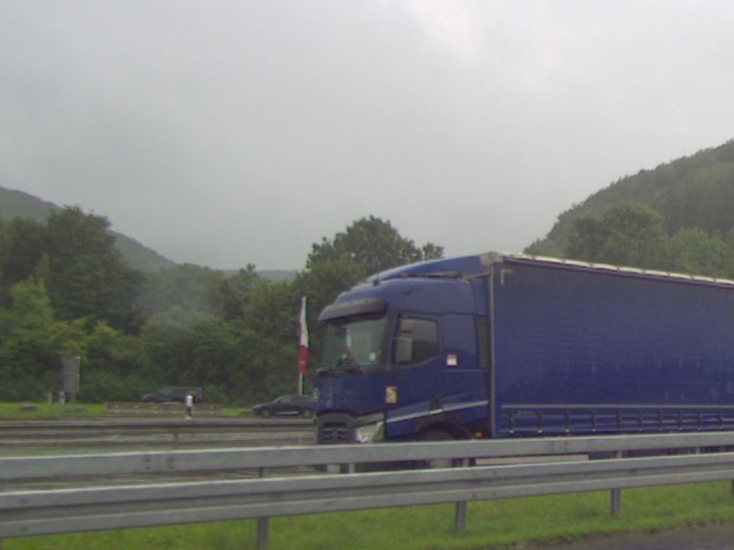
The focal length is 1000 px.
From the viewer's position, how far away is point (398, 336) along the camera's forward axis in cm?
1674

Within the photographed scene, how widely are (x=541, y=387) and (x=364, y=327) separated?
347cm

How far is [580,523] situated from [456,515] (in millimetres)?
1220

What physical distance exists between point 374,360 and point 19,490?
30.8 ft

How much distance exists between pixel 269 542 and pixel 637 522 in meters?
3.69

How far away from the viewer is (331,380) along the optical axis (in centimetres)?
1773

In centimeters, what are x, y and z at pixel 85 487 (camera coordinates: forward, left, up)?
(782, 200, -150)

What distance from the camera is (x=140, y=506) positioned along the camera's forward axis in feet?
26.3

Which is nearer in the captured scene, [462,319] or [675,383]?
[462,319]

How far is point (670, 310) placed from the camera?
64.0 ft

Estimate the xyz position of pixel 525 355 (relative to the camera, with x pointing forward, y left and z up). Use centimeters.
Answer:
(1771, -278, -134)

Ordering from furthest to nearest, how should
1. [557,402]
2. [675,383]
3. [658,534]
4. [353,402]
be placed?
1. [675,383]
2. [557,402]
3. [353,402]
4. [658,534]

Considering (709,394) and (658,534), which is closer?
(658,534)

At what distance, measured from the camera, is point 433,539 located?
29.1 feet

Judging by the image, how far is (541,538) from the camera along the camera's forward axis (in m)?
9.15

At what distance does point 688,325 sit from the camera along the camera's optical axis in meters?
19.7

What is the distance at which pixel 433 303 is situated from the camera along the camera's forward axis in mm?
17102

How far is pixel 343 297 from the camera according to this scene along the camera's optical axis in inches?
715

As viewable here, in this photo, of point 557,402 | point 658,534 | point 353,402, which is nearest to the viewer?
point 658,534

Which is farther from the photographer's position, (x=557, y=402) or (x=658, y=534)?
(x=557, y=402)

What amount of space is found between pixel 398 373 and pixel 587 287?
4.28m

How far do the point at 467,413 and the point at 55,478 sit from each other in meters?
10.1

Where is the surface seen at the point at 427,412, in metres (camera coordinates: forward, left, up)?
(16.72, -0.99, -2.18)
